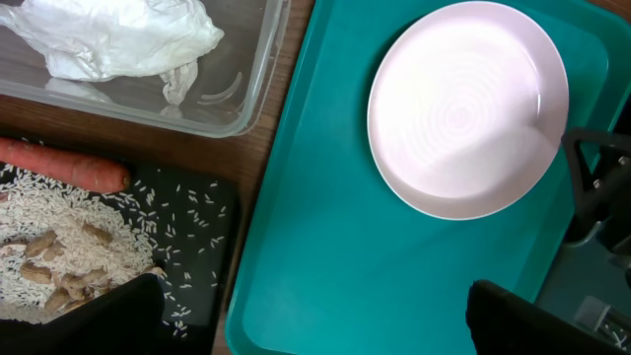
Q: How much distance separates the camera from the spot at (110, 83)? Answer in centimetres. Tell me briefly.
A: I'd estimate 24.6 centimeters.
Q: Determine whether the spot at (593, 211) is located at a distance greater than 40 centimeters from the camera. (yes/no)
A: No
Q: What's the range from the camera to the spot at (615, 139)? Answer in centimetres. Tell me briefly.
A: That's 21.8 centimeters.
Q: how far the spot at (544, 107) from the spot at (615, 139)
Answer in centimetres. Tell me briefly.
A: The distance is about 8.6 centimeters.
Q: Quick one: depth of the spot at (46, 20)? Answer in centimetres. Tell me briefly.
A: It's about 20.9 centimeters away.
Q: For the log: distance between the spot at (110, 83) and the spot at (593, 211)? Answer in centimetres. Tell me briefly.
A: Around 36.5 centimeters.
